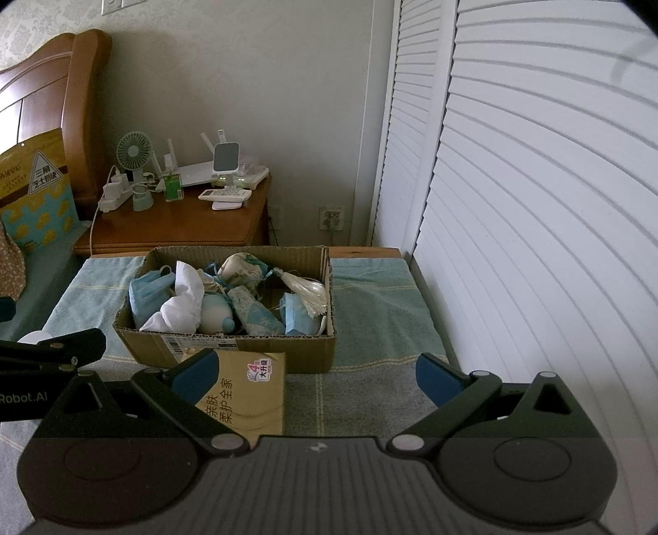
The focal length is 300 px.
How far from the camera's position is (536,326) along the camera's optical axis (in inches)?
8.05

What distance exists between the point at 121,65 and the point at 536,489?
1.13 meters

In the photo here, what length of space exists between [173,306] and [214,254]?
0.11m

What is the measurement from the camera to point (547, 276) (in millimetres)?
193

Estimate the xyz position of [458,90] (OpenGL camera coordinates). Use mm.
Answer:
(178, 245, -306)

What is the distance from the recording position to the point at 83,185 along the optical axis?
26.13 inches

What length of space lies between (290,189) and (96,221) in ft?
2.01

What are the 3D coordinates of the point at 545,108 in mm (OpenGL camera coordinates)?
(184, 141, -167)

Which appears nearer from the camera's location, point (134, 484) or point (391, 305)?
point (134, 484)

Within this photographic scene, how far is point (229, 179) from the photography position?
74.5 cm

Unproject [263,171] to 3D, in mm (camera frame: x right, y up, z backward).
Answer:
(-162, 320, -839)

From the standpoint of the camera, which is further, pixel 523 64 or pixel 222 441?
pixel 523 64

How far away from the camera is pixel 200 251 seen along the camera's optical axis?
36.2 cm

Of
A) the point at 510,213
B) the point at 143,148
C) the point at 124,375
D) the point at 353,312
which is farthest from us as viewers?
the point at 143,148

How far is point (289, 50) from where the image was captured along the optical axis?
0.68 m

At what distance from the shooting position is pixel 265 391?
231mm

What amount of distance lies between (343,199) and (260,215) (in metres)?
0.36

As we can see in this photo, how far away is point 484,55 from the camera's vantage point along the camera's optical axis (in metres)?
0.23

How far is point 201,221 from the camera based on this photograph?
2.186ft

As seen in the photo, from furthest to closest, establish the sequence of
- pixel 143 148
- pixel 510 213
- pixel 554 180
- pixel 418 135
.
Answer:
pixel 143 148 → pixel 418 135 → pixel 510 213 → pixel 554 180

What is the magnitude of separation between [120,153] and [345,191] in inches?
27.63

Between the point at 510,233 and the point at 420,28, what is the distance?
20.78 inches
